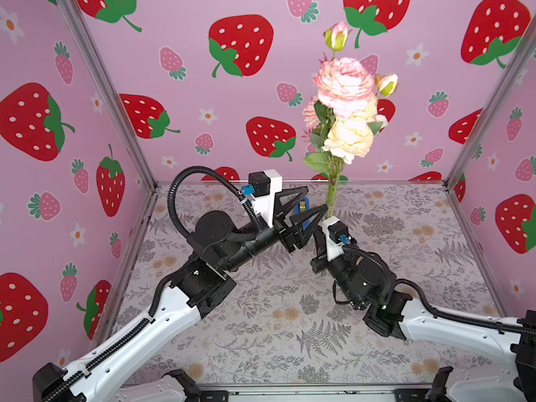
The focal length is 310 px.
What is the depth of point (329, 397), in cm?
77.6
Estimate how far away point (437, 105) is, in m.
1.021
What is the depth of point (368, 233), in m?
1.082
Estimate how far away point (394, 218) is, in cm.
112.9
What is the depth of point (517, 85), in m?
0.923
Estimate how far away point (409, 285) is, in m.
0.627
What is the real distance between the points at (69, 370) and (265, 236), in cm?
32.2
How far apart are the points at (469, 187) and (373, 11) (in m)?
0.709
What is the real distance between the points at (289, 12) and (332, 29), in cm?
51.8
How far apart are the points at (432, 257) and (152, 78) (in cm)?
104.0
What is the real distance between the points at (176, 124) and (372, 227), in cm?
76.6
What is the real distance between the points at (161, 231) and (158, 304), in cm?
65.9
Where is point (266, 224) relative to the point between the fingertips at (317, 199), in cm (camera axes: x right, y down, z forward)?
-9.0, 4.6, -4.0
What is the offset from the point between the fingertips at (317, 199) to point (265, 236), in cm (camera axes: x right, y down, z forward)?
-9.2, 6.5, -4.1
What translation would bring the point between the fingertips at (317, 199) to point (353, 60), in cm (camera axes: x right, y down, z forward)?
3.0, -17.1, -16.8
